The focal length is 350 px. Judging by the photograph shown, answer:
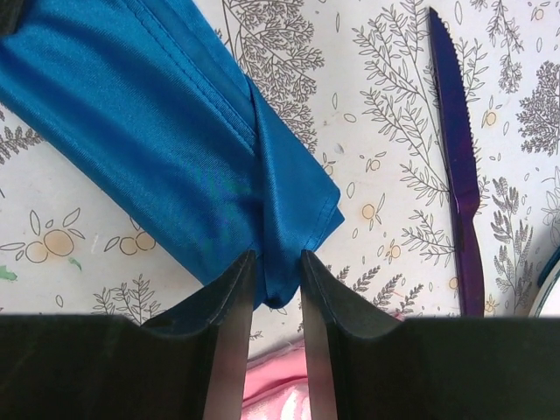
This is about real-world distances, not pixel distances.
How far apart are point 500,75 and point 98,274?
24.7 cm

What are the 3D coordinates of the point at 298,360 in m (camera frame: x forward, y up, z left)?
(0.195, -0.084, -0.011)

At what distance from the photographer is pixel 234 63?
0.155 meters

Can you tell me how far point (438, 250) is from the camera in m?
0.219

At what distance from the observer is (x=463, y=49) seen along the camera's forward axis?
0.190m

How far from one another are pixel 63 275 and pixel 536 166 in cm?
28.7

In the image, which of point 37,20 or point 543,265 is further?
point 543,265

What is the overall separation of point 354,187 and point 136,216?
4.47 inches

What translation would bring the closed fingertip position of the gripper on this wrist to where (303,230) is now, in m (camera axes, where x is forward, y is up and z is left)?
(0.022, 0.011, -0.013)

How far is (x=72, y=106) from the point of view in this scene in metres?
0.139

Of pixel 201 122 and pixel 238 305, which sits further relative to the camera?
pixel 201 122

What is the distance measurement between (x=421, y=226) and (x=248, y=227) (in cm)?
11.0

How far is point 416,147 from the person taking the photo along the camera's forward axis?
7.73 inches

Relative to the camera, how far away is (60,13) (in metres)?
0.128

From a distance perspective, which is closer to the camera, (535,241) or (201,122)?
(201,122)

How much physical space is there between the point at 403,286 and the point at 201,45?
0.178 meters

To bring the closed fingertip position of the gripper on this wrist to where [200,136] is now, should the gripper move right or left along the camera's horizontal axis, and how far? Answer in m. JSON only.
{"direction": "left", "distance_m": 0.035}

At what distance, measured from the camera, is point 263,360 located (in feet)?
0.642

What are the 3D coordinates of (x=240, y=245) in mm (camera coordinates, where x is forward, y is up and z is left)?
(170, -16, 20)

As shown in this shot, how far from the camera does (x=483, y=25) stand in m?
0.191

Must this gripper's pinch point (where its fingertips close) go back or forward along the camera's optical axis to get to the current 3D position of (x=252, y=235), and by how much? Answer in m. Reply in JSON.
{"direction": "forward", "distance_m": 0.022}

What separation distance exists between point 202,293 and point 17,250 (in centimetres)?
10.8

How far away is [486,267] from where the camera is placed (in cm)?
23.5

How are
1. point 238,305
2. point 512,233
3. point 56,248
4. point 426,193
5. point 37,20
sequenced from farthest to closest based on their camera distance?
point 512,233 > point 426,193 > point 56,248 > point 37,20 > point 238,305

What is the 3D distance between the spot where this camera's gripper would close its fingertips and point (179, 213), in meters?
0.051

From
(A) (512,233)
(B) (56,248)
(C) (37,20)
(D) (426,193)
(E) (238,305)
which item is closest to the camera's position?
(E) (238,305)

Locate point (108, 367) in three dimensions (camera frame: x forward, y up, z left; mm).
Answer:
(31, -14, 16)
